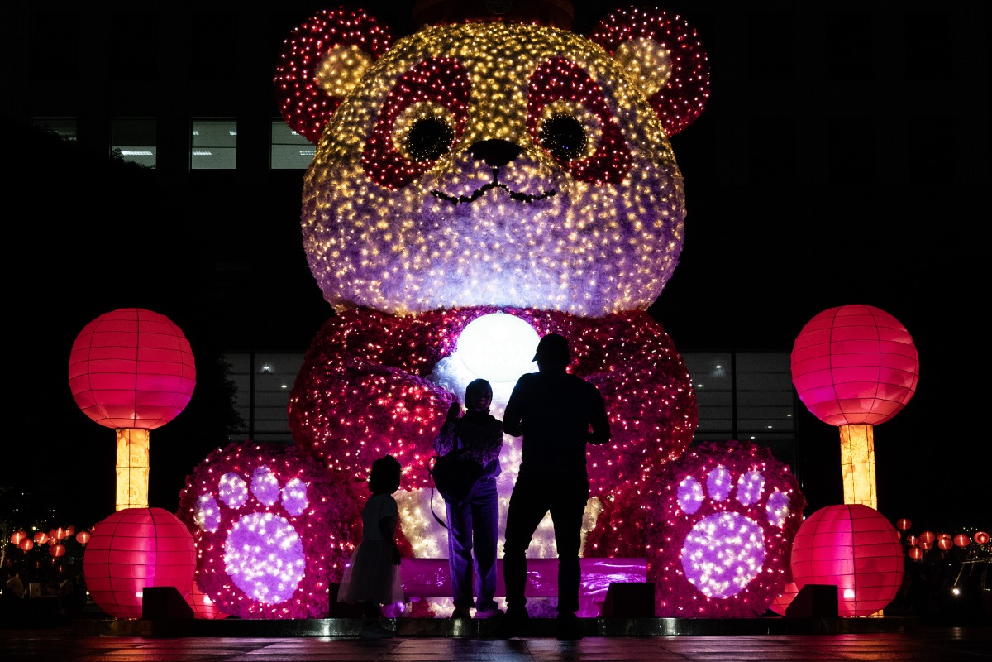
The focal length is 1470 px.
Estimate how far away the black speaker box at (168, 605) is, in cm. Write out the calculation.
Opposite edges: (142, 611), (193, 612)
Physical size: about 28.6 cm
Size in pixels = sqrt((193 - 142)^2 + (612 - 611)^2) = 51 px
Depth = focal length * physical size / size in pixels = 1470 * 28.6 / 51 = 824.4 cm
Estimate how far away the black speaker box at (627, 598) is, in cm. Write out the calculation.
Opposite edges: (603, 602), (654, 602)
Physical size: about 28.0 cm
Size in pixels = 654 - 603 = 51 px
Depth = focal length * physical size / size in pixels = 1470 * 28.0 / 51 = 807.1 cm
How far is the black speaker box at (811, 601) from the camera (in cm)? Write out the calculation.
Opposite edges: (785, 610), (838, 610)
Physical size: about 29.1 cm
Size in pixels = 838 - 785 = 53 px
Depth = focal length * physical size / size in pixels = 1470 * 29.1 / 53 = 807.1 cm
